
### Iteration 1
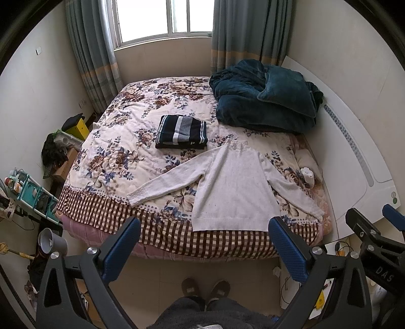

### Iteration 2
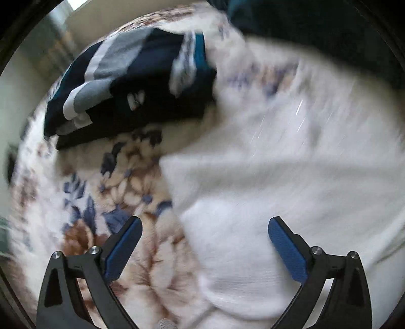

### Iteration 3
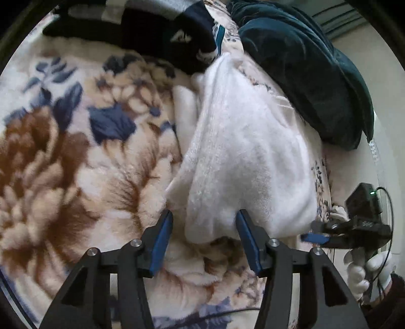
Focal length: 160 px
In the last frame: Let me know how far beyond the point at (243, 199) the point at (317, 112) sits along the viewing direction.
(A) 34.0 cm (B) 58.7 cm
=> A
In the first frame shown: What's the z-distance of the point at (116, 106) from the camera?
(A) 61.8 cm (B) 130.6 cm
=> B
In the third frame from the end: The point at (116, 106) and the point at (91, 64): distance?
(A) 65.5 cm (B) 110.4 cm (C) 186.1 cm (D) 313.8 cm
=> B
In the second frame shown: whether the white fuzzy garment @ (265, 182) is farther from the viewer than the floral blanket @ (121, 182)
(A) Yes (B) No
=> B
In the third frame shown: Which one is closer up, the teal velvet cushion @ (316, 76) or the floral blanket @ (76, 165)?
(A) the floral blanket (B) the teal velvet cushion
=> A
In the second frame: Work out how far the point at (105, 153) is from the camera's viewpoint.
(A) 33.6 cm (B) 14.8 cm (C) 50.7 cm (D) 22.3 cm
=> D
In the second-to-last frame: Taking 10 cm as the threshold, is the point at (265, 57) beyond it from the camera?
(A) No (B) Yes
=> B
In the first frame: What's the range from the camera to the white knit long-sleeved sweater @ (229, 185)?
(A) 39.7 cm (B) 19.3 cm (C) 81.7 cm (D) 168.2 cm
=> C
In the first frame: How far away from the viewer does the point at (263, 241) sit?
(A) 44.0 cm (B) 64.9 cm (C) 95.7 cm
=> B
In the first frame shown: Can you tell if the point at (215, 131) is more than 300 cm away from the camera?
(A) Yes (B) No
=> B
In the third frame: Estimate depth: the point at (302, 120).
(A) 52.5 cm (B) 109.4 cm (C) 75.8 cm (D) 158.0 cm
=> A
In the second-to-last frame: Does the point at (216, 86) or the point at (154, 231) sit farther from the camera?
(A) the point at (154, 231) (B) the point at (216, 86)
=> B
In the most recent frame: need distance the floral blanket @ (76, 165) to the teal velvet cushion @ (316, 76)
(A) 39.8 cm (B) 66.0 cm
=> B
